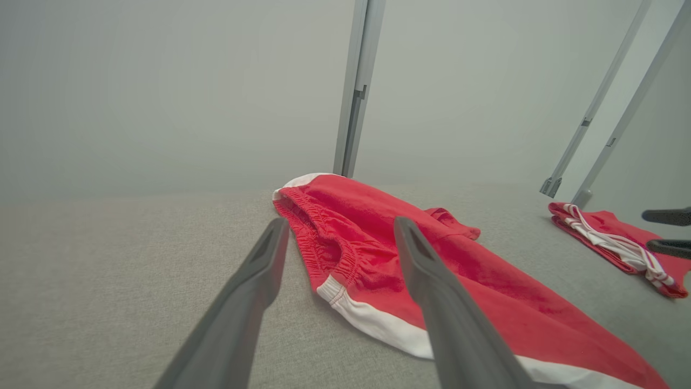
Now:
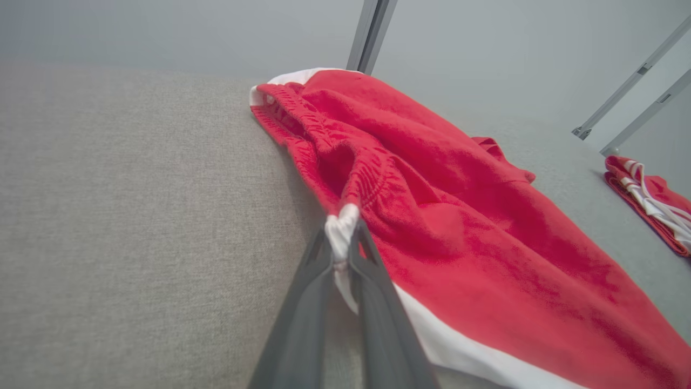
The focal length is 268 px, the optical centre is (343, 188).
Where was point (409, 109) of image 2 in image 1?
[374, 197]
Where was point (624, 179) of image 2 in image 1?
[566, 219]
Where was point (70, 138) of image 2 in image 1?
[150, 249]
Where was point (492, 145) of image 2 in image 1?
[443, 212]
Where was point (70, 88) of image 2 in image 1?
[141, 215]
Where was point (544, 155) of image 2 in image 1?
[497, 211]
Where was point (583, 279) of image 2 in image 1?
[514, 298]
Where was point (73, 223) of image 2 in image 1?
[163, 301]
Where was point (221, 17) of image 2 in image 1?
[234, 145]
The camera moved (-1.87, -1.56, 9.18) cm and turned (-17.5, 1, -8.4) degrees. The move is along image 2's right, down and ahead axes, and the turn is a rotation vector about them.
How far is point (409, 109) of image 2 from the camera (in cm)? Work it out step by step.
Match in image 1: (374, 197)
Lens distortion: small
With the camera's turn undone = (374, 197) rotated by (17.5, -1, 8.4) degrees = (375, 118)
Disparity in x = 375 - 409 = -34 px
Pixels from centre = 375 - 343 = 32 px
Depth = (focal length * move right - pixels from centre * move ahead) / disparity = (268 * (-1.87) - 32 * 9.18) / (-34) = (-501.16 - 293.76) / (-34) = -794.92 / (-34) = 23.4 cm
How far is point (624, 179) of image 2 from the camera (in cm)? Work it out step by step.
Match in image 1: (566, 219)
Lens distortion: too large to triangulate
Depth: about 32.4 cm
